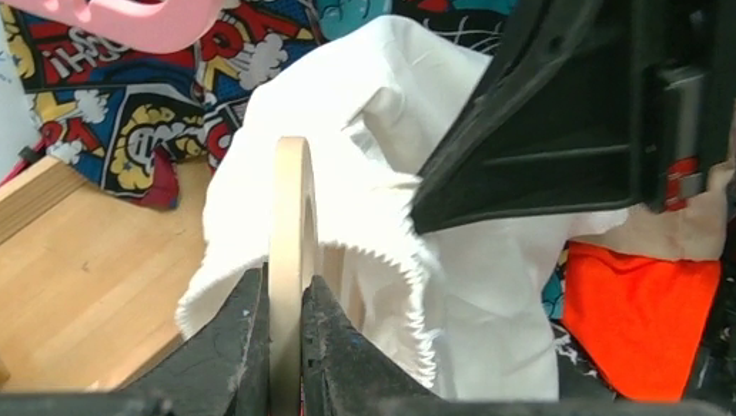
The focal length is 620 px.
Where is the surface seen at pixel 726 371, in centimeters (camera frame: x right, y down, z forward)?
(27.9, 12.8, 51.5)

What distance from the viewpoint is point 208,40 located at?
48.5 cm

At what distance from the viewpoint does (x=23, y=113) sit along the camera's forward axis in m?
0.587

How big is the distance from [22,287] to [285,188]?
1.634 ft

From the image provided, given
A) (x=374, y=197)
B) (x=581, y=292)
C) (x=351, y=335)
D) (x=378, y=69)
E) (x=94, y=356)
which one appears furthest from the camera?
(x=581, y=292)

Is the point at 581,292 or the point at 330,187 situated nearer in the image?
the point at 330,187

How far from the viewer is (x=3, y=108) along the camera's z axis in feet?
1.880

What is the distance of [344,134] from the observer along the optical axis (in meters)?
0.265

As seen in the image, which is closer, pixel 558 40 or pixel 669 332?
pixel 558 40

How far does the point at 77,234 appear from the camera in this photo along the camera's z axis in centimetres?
56.0

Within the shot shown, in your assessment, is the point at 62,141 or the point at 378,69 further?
the point at 62,141

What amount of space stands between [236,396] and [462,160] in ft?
0.532

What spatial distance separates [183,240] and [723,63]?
46.7cm

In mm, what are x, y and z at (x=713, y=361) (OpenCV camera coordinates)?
(274, 123, 524)

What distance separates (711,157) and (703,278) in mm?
388

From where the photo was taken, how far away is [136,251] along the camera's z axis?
1.816ft

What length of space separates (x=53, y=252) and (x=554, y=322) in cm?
45.3

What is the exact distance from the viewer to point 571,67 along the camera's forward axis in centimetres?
20.6

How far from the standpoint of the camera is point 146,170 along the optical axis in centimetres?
60.0

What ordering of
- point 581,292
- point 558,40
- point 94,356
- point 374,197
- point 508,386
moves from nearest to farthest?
point 558,40, point 374,197, point 508,386, point 94,356, point 581,292

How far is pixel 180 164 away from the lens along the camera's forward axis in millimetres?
606

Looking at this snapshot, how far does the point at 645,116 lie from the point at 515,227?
160 millimetres

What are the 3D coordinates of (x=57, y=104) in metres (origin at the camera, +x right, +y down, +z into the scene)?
(-0.316, -0.106, 0.594)
